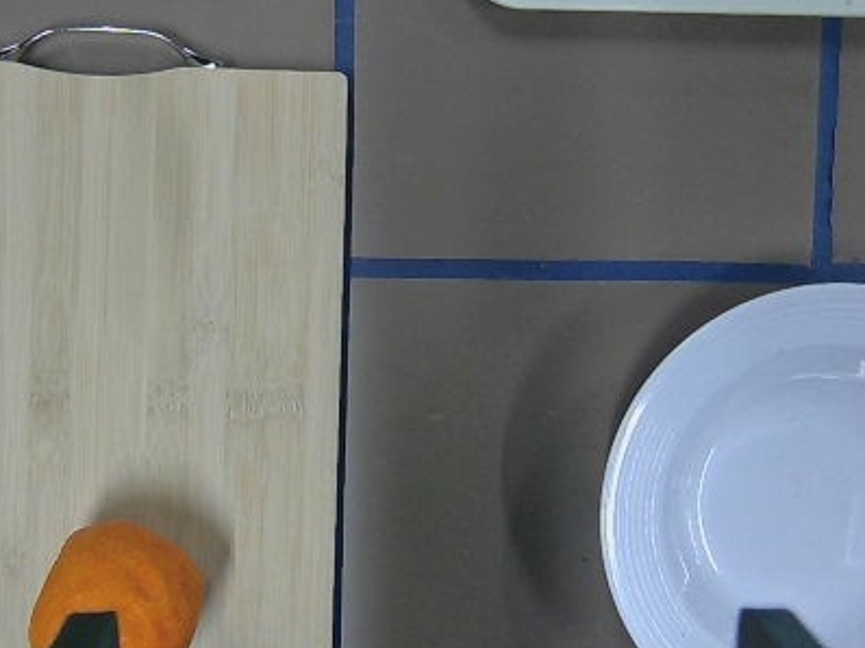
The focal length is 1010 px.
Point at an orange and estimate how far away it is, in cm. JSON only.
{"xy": [114, 566], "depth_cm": 44.8}
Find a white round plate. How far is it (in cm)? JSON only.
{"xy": [820, 462], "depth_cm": 50.4}
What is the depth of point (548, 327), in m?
0.51
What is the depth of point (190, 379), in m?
0.49
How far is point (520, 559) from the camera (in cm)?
51.1
